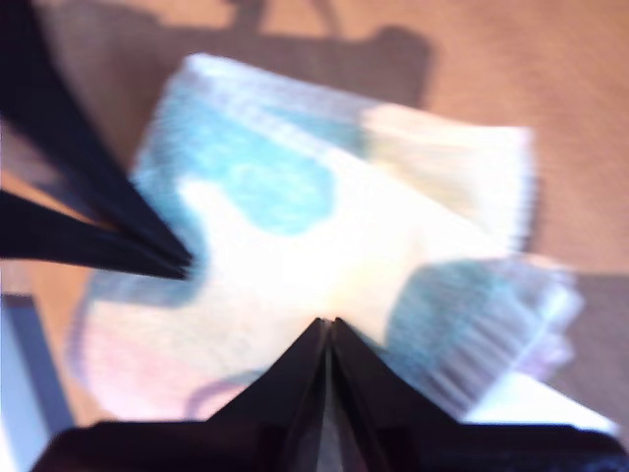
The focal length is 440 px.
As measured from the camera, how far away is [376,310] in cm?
11.9

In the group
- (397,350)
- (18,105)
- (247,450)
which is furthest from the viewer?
(397,350)

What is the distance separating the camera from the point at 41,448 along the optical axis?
0.650 ft

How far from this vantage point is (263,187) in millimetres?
127

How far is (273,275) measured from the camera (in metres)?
0.132

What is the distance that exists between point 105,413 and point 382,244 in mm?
136

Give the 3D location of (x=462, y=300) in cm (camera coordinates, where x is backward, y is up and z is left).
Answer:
(-10.6, -1.5, -3.4)

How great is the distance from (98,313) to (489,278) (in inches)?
4.59

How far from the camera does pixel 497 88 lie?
16.2cm

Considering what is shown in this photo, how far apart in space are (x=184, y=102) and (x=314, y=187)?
0.046 m

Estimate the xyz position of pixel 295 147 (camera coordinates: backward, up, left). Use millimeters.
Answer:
(-124, 25, 7)

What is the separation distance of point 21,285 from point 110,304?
3.35 inches

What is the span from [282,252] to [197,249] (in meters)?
0.027

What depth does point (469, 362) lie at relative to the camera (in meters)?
0.102

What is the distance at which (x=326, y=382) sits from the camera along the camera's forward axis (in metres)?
0.120

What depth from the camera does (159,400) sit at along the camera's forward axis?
0.450ft

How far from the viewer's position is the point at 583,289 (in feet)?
0.490

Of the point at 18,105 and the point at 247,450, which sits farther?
the point at 18,105

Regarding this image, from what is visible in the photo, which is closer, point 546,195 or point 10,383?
point 546,195

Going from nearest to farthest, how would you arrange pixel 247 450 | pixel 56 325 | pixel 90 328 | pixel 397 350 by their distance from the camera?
pixel 247 450 < pixel 397 350 < pixel 90 328 < pixel 56 325

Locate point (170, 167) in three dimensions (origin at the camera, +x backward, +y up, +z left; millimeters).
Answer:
(-131, 21, 44)

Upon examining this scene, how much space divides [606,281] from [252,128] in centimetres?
12.5
